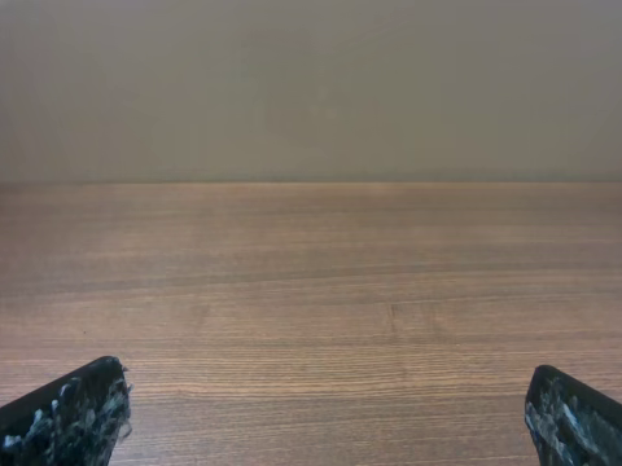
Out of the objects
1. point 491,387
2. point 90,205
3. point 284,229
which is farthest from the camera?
point 90,205

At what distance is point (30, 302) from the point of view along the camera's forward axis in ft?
1.289

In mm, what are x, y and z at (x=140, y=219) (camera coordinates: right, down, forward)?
(-210, -17, 531)

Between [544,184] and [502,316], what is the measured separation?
0.339m

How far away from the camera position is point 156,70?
0.562 metres

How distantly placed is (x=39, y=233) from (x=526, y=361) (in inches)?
20.78

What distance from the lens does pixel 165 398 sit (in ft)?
0.975

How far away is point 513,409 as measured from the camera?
0.279 meters

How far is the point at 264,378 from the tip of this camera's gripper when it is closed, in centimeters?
22.9

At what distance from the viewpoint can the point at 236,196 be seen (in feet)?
1.916

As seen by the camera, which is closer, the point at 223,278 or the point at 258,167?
the point at 223,278

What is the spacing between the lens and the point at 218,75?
0.564m

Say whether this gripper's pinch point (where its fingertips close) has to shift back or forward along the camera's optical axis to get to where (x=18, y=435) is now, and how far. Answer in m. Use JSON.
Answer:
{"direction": "back", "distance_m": 0.029}

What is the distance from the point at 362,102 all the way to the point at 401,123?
6.3 cm

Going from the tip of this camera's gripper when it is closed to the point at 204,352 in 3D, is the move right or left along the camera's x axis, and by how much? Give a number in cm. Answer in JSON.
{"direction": "left", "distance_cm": 8.7}

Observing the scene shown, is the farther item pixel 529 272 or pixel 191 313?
pixel 529 272

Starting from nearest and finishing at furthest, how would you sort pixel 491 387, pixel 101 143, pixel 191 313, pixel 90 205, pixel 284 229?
1. pixel 491 387
2. pixel 191 313
3. pixel 284 229
4. pixel 90 205
5. pixel 101 143

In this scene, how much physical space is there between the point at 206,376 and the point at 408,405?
147 mm

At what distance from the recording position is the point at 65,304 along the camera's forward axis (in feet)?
1.272

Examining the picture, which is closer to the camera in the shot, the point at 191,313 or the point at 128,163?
the point at 191,313

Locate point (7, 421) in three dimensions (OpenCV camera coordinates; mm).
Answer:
(-46, 29, 65)

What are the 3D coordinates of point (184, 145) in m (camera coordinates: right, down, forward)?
(-0.180, -0.125, 0.612)

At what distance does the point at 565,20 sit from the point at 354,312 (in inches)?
18.84

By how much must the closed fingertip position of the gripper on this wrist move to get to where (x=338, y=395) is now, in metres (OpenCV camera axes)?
(0.016, 0.081, 0.199)

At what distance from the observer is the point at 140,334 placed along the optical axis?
0.352 metres

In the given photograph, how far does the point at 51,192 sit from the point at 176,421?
464 mm

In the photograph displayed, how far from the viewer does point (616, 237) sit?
47.2 cm
